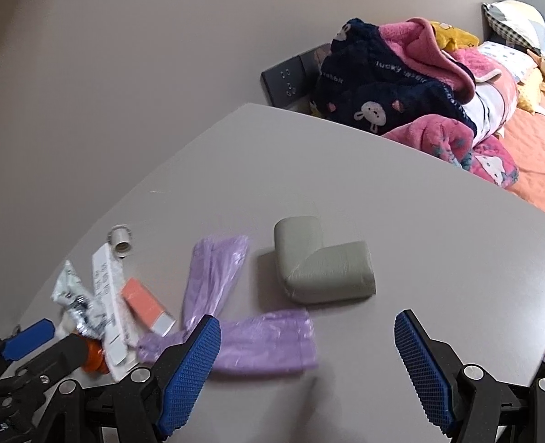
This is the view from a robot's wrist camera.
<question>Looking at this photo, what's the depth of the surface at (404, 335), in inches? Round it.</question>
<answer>~4 in</answer>
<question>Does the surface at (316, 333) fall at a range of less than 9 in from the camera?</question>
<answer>yes</answer>
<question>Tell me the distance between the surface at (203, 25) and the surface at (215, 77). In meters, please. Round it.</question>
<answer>~0.09 m</answer>
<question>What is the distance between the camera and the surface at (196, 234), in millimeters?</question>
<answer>~272 mm</answer>
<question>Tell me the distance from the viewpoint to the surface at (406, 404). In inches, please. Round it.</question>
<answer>~5 in</answer>
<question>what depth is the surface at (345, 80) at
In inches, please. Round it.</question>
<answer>~16 in</answer>
